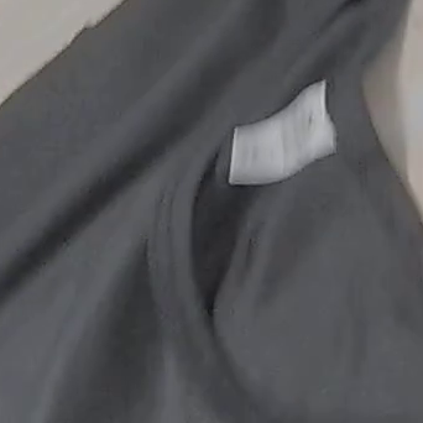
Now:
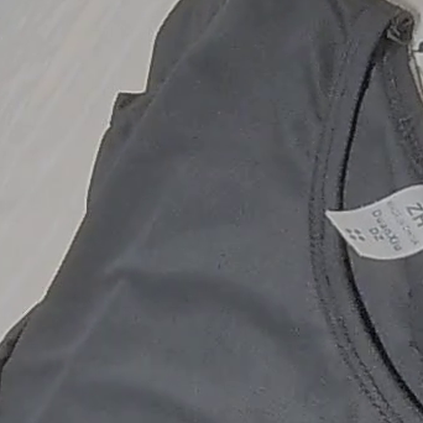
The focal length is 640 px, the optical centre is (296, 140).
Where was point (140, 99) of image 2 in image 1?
[105, 35]
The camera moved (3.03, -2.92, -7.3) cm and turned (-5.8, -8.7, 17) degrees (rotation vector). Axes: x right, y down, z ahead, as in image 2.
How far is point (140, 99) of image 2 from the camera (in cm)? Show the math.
Same point in image 1: (105, 35)
Lens distortion: too large to triangulate
Estimated depth ≈ 34.1 cm
